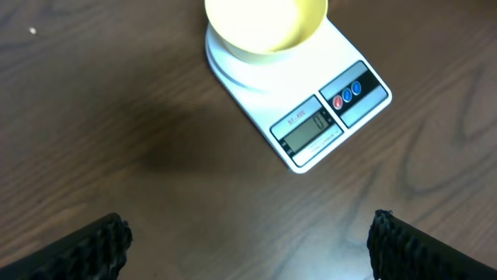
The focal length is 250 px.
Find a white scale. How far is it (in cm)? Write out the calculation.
Pixel: (309, 96)
Edge pixels: (243, 109), (339, 32)
Size in pixels = √((339 − 243)² + (109 − 32)²) = 123 px
Real size ≈ 15.1 cm
Depth = focal length × real size / size in pixels = 250 × 15.1 / 123 = 30.7 cm
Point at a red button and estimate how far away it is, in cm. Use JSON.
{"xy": [337, 99], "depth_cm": 28.9}
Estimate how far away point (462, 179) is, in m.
0.288
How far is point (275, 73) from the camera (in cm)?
27.8
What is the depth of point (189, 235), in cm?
27.1
